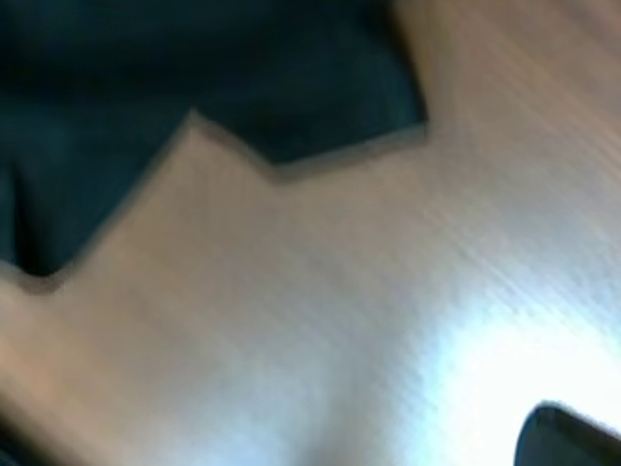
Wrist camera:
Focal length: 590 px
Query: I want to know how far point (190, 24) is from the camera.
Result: 18.1 centimeters
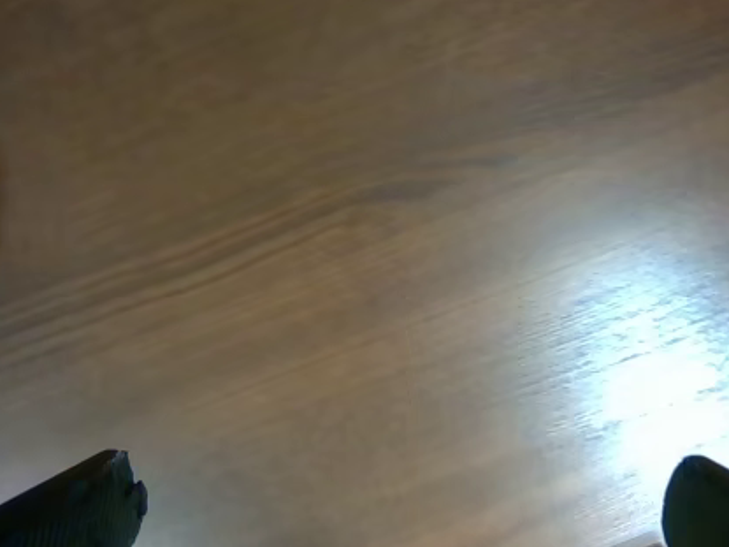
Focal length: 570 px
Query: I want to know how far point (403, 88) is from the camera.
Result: 31.7 centimeters
